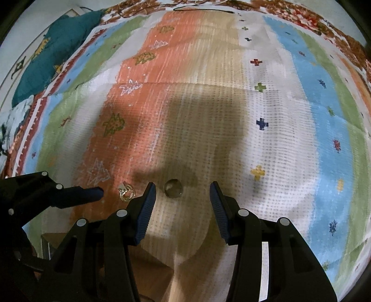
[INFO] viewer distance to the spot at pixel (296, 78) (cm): 15.5
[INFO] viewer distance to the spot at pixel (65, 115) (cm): 20.7
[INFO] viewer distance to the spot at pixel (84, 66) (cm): 27.0
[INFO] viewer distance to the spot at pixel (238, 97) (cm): 16.1
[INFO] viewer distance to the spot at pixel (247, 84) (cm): 16.6
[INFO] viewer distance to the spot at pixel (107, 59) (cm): 24.6
